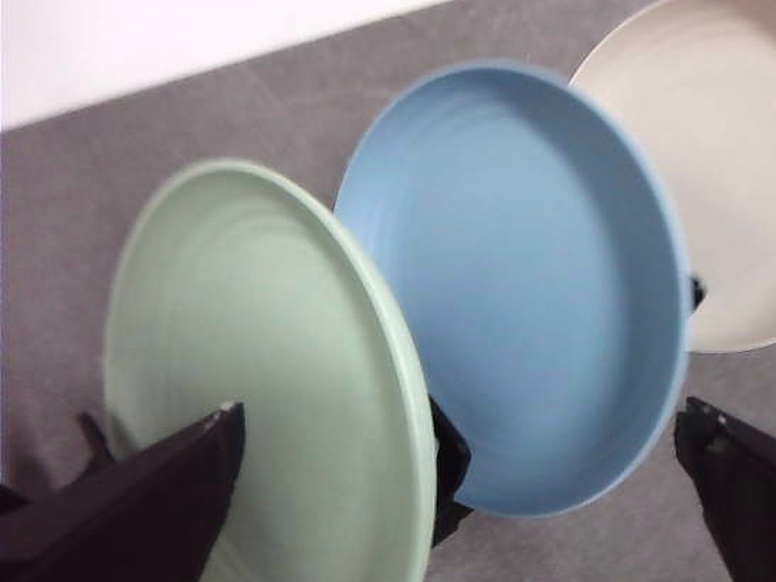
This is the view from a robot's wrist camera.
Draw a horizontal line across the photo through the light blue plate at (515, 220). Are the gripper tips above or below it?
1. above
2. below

2.

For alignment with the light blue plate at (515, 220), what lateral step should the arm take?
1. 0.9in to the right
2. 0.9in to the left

1.

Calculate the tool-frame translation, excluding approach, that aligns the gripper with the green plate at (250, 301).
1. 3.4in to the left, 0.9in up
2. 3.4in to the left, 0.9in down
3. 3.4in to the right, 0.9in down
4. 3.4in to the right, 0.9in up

2.

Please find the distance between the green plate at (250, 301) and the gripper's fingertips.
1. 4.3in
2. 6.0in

2.

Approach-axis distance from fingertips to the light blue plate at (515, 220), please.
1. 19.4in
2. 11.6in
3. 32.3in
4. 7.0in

4.

